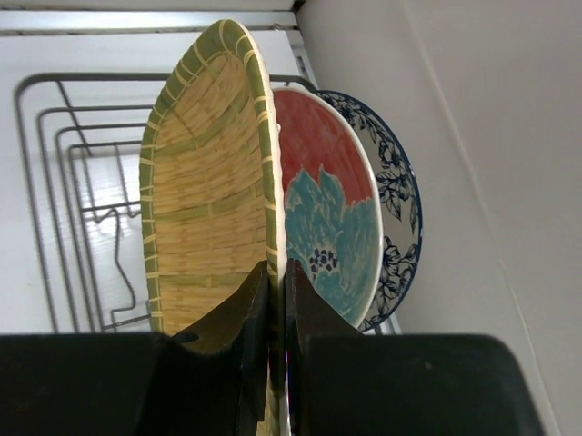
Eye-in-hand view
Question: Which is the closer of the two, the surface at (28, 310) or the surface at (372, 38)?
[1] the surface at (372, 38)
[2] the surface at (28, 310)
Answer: [2]

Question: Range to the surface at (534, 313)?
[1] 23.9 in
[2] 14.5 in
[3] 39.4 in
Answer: [2]

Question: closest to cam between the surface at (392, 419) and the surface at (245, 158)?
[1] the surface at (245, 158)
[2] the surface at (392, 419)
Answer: [2]

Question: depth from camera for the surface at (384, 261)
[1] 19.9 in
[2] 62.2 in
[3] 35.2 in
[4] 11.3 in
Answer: [4]

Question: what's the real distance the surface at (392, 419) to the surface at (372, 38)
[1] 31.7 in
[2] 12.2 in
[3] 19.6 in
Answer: [3]

